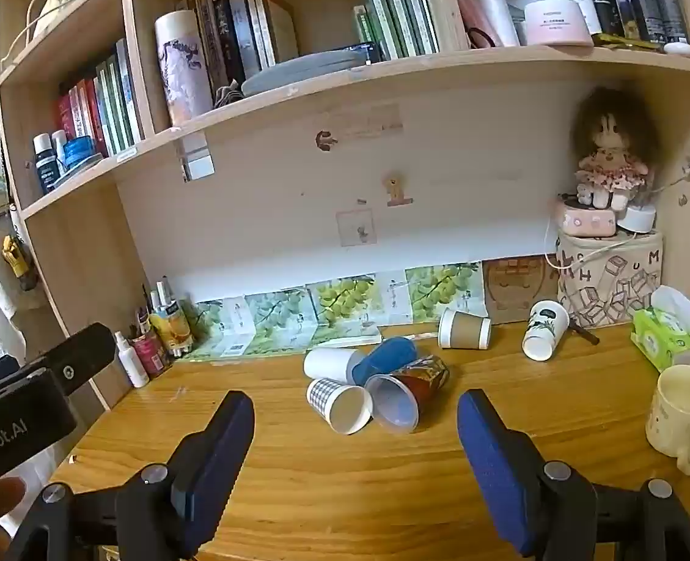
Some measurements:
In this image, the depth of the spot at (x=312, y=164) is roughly 69.5 cm.
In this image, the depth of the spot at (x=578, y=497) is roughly 6.0 cm.
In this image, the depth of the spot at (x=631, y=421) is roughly 36.1 cm.
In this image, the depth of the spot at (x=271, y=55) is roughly 48.4 cm.
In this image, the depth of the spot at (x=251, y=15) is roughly 46.0 cm.
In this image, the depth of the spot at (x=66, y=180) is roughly 49.1 cm.
